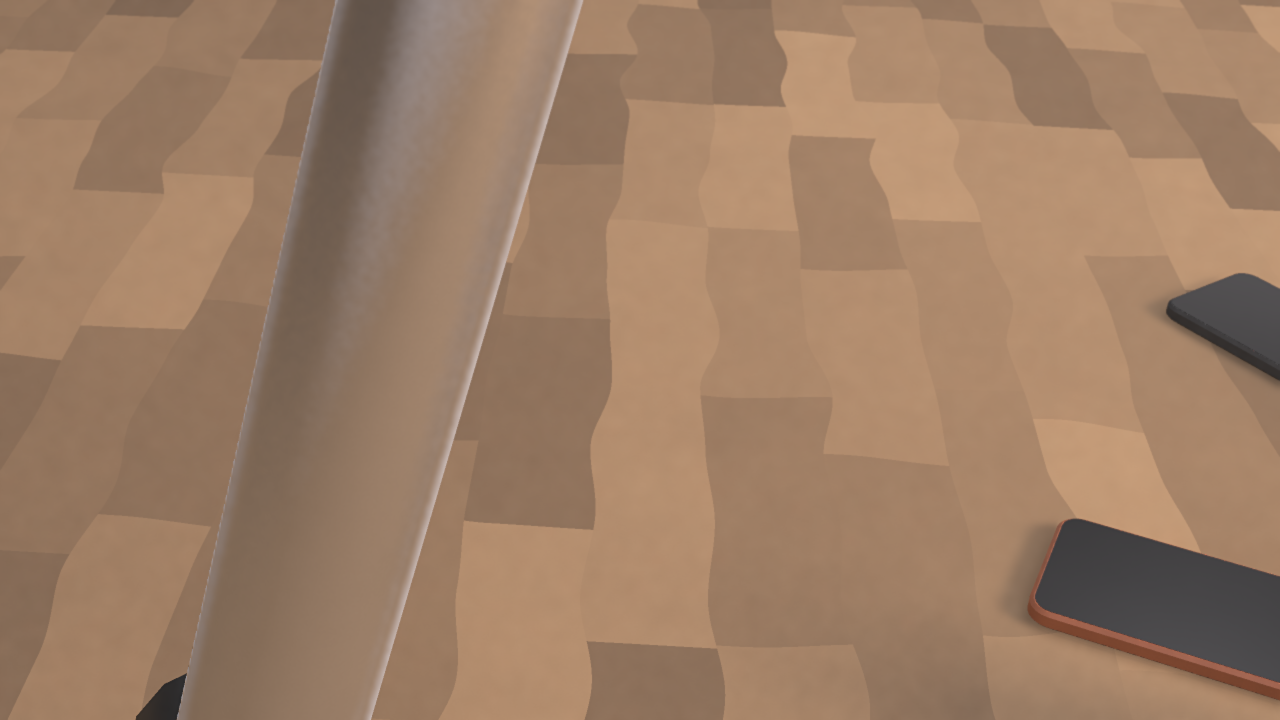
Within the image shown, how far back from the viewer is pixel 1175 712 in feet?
2.15

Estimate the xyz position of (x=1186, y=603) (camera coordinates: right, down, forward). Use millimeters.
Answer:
(226, 101, 697)

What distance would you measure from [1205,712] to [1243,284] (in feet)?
1.14

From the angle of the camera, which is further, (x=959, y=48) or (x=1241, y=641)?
(x=959, y=48)

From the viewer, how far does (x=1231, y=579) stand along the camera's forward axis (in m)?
0.71

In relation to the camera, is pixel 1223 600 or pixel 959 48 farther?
pixel 959 48

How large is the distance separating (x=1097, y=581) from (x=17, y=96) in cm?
74.6

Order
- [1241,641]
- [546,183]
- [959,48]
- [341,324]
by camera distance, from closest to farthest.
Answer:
[341,324]
[1241,641]
[546,183]
[959,48]

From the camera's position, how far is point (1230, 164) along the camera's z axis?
108.3 cm

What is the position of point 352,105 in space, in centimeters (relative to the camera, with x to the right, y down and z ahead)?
(-5.4, -4.8, 31.5)

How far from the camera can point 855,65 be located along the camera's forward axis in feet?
3.91

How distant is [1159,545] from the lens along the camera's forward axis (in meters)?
0.73

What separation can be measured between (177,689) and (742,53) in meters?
0.84

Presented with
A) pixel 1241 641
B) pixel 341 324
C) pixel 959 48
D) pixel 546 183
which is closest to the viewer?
pixel 341 324

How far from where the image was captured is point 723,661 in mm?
666

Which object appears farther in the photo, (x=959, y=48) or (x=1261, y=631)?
(x=959, y=48)

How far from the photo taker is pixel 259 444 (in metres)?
0.35

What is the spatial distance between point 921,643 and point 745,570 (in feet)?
0.27

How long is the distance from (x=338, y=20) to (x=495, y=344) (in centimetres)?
54.4

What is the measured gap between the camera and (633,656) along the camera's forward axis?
66.6cm

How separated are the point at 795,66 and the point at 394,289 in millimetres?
893

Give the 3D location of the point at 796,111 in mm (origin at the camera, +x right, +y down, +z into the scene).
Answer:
(104, -165, 1120)

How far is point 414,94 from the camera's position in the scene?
309 mm
